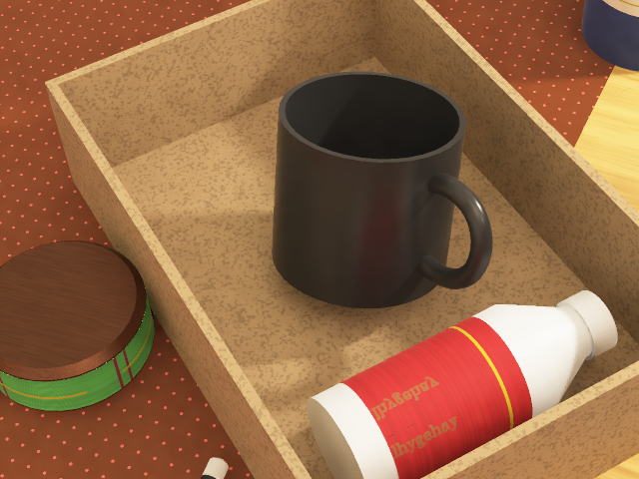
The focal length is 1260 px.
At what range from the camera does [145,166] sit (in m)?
0.708

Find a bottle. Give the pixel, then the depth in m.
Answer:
(457,388), 0.540 m

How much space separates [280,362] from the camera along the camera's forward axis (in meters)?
0.617

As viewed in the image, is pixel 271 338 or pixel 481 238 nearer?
pixel 481 238

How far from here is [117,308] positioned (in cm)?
60.3

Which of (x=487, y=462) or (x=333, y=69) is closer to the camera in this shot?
(x=487, y=462)

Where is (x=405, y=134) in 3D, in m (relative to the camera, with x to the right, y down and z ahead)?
(0.044, -0.054, 0.643)

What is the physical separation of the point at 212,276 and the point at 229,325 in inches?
1.32

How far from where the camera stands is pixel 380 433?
52.9 centimetres

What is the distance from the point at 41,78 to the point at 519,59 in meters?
0.289

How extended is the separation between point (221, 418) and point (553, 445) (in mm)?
160

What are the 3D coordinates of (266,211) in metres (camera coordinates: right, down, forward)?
(-0.029, -0.015, 0.682)

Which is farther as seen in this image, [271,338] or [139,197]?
[139,197]

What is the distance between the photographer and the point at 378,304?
60.5 centimetres

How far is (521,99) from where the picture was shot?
24.60 inches

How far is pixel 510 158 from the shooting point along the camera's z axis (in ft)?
2.144

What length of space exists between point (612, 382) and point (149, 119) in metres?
0.308

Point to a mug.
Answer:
[371, 205]

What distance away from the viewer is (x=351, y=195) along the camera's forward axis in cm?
57.0
